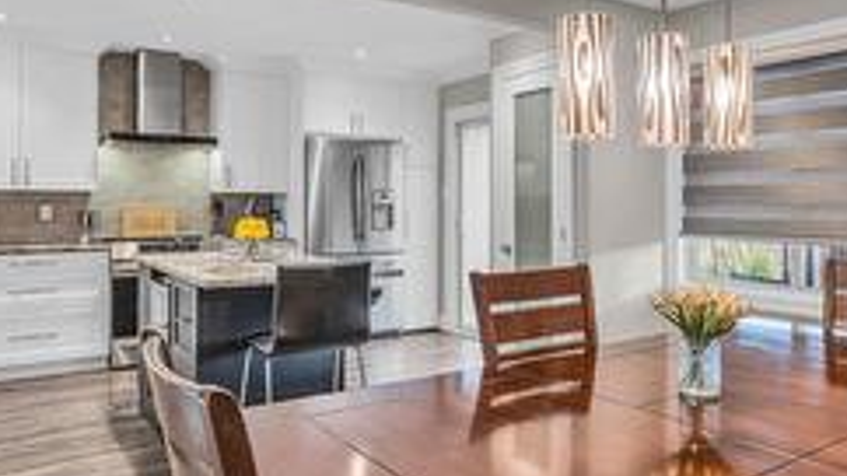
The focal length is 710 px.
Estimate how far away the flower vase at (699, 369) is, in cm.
170.1
